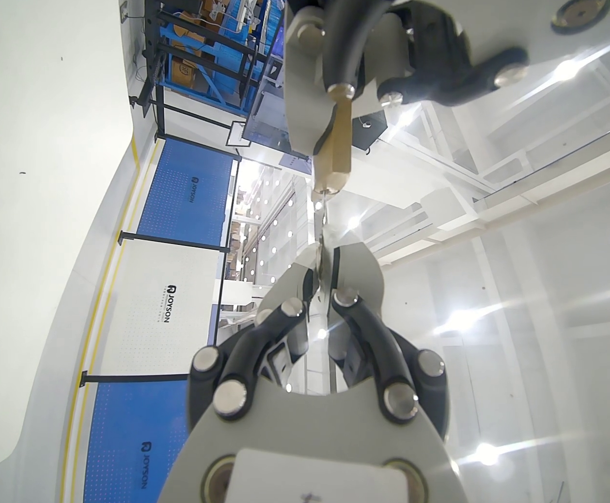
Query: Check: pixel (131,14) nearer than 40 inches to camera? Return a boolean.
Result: false
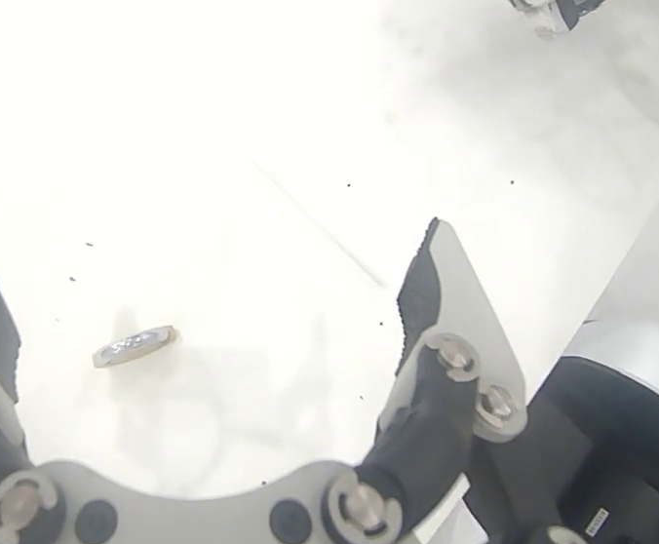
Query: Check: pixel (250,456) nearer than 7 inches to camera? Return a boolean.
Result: false
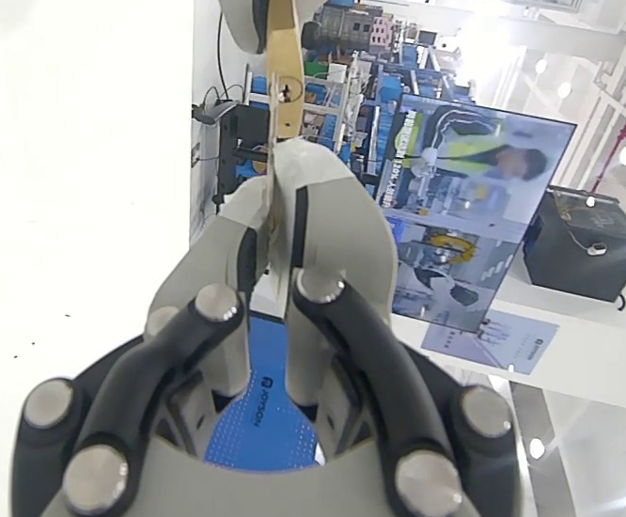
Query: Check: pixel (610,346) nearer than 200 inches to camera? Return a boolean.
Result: true
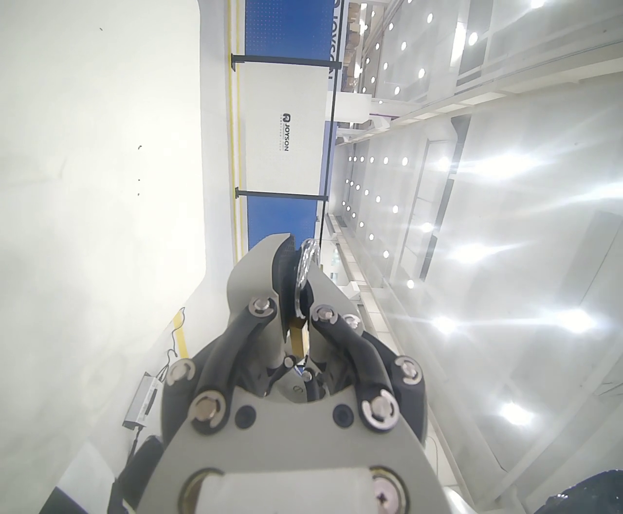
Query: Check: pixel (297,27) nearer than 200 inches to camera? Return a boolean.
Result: true
